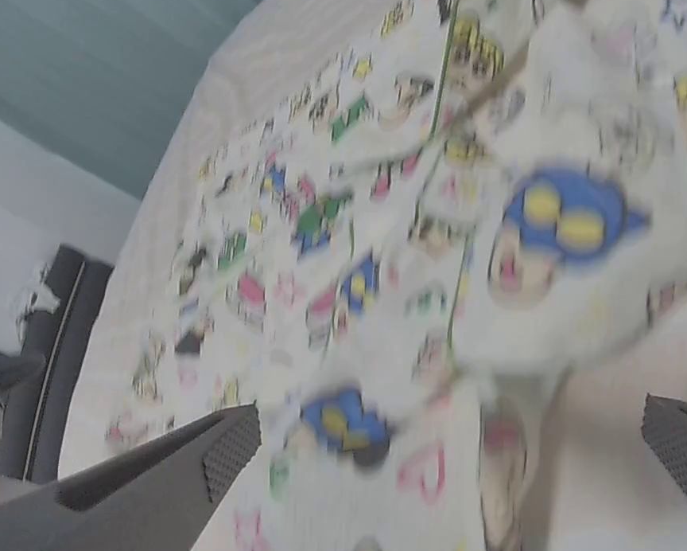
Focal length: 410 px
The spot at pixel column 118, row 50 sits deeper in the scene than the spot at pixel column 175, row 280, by 106.0 cm.
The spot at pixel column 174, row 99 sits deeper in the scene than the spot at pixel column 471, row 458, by 164.9 cm.
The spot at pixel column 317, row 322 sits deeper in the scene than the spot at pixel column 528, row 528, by 13.7 cm.
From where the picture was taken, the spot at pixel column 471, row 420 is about 16.0 cm away.
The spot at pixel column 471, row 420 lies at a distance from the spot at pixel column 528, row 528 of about 4.7 cm.
